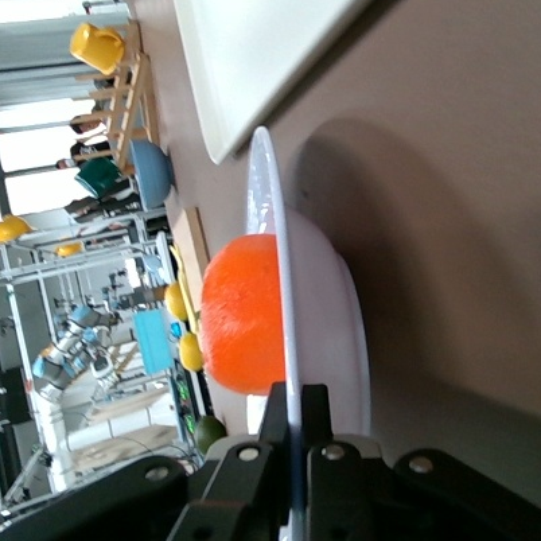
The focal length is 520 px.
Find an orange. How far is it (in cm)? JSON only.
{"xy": [242, 318], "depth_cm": 19.3}
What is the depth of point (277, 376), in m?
0.193
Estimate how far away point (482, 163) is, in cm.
13.5
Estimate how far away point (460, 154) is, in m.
0.143
